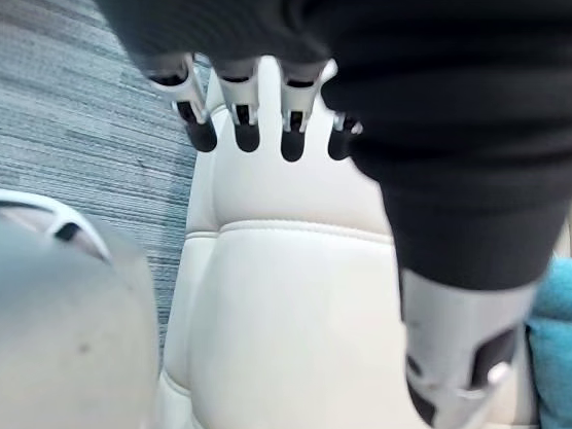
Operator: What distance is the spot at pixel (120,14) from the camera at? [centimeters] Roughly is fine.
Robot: 7 centimeters
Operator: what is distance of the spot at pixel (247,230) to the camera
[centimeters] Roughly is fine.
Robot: 29 centimeters
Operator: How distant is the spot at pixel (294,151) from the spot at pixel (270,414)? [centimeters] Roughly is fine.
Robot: 21 centimeters
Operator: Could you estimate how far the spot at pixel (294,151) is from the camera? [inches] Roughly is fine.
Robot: 7 inches
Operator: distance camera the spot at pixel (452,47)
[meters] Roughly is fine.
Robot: 0.04 meters
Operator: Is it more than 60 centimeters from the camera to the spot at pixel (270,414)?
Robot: no
